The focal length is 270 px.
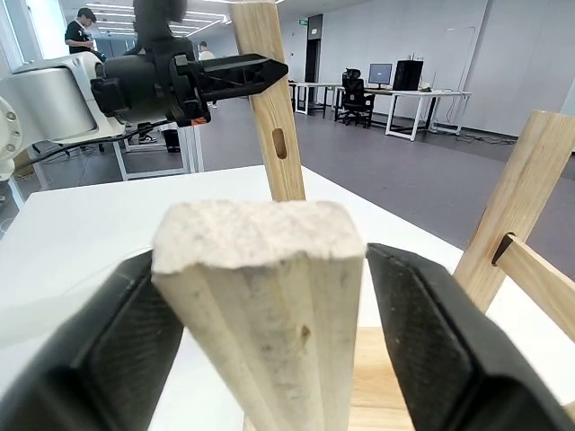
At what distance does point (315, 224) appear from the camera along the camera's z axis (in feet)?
0.223

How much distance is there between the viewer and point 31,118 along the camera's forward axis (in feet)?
0.649

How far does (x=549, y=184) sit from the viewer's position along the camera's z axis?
7.23 inches

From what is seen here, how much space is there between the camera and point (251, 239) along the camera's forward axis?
66mm

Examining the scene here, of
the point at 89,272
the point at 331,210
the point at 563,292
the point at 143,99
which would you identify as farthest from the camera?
the point at 89,272

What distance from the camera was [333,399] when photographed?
9.9 centimetres

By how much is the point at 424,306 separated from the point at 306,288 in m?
0.027

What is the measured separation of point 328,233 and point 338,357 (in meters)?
0.042

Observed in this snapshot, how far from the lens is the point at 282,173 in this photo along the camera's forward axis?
274 mm

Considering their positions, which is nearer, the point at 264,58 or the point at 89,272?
the point at 264,58

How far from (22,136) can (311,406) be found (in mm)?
270

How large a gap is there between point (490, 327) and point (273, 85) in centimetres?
23.5

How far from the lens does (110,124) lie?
0.725ft

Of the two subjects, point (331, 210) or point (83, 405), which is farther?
point (331, 210)

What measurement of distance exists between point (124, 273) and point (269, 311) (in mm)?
38

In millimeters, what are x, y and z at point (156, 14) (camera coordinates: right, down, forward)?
(-93, -155, 195)

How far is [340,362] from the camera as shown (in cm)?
8.5

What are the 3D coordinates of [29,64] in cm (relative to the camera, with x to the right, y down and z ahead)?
(-19.1, -12.4, 19.7)

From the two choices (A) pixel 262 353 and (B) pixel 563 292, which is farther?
(B) pixel 563 292

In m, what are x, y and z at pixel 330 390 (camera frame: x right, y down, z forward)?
(0.015, 0.055, 0.094)

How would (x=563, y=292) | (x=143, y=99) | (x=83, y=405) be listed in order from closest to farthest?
(x=83, y=405) → (x=563, y=292) → (x=143, y=99)

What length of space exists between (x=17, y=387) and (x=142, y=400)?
1.01 inches

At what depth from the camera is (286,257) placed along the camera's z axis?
0.199 ft
